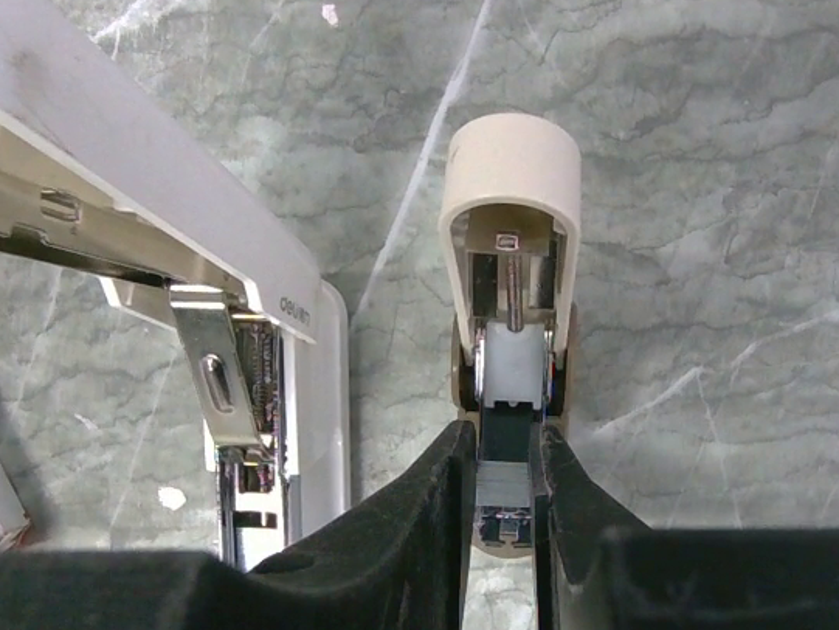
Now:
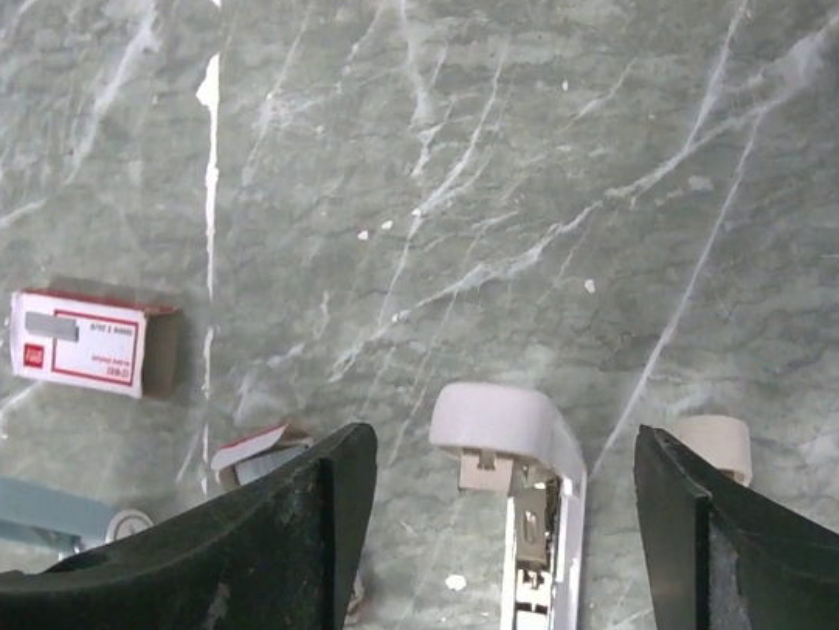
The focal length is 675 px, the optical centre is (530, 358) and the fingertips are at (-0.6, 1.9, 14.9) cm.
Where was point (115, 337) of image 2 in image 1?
out of view
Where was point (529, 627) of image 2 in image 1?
[260, 546]
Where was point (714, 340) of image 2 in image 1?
[525, 92]
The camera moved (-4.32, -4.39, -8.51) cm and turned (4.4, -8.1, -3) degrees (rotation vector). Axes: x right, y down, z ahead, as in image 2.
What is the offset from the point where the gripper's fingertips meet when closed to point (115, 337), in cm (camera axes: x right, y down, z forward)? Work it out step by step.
Match in image 1: out of view, so can't triangulate
Estimated depth ≈ 27.7 cm
Right of the camera ≈ -17.2 cm
Down from the camera ≈ -0.9 cm
From the fingertips = (right, down, depth) - fingertips = (-17.2, -0.9, 27.7) - (-0.6, 1.9, 14.9) = (-16.6, -2.8, 12.8) cm
Would closing now pinch that exact spot? no
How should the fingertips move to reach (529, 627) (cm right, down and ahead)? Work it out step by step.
Match in image 1: (260, 546)
Lens distortion: small
Corrected for the turn = (260, 546) rotated by (-4.4, 8.1, 3) degrees = (350, 581)
Disparity in x = 350 - 529 = -179 px
Pixels from centre = 350 - 530 = -180 px
Depth = (focal length × move right - pixels from centre × move ahead) / disparity = (675 × (-4.32) - (-180) × (-8.51)) / (-179) = (-2916 - 1531.8) / (-179) = -4447.8 / (-179) = 24.8 cm
Right of the camera = (x - centre x) × depth / focal length = (529 - 530) × 24.8 / 675 = 0.0 cm
Down from the camera = (y - centre y) × depth / focal length = (627 - 358) × 24.8 / 675 = 9.9 cm
From the fingertips = (right, down, depth) - fingertips = (0.0, 9.9, 24.8) - (-0.6, 1.9, 14.9) = (0.6, 8.0, 9.9) cm
Would closing now pinch that exact spot? no
